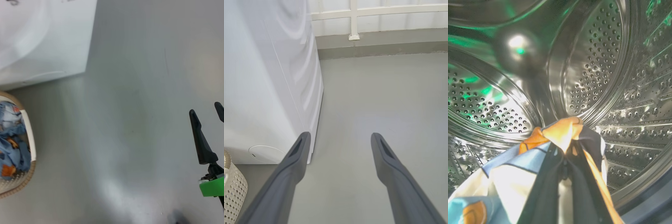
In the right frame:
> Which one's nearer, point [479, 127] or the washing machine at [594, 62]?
the washing machine at [594, 62]
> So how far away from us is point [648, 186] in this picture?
148 mm
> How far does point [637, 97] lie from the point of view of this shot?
320 mm
